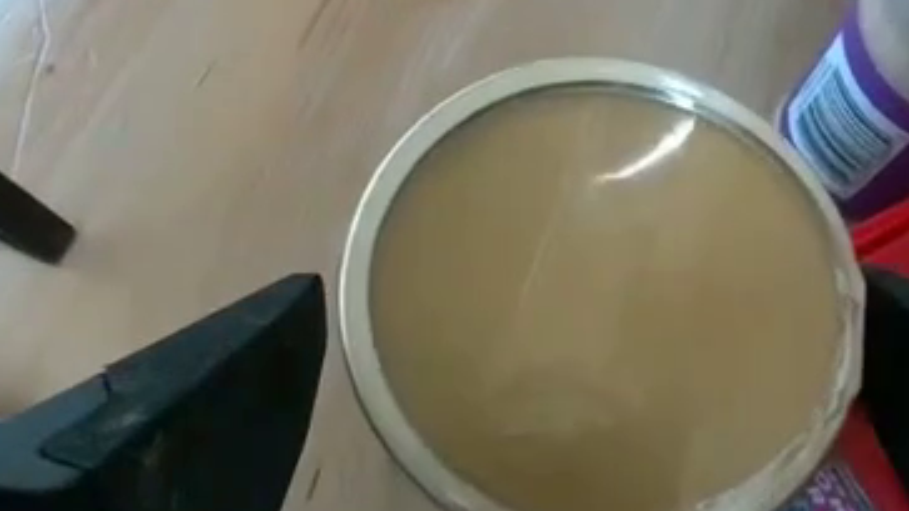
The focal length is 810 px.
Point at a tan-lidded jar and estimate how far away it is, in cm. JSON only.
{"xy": [602, 286], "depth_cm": 9.5}
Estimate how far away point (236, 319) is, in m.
0.088
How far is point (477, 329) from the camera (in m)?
0.093
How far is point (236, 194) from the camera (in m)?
0.214
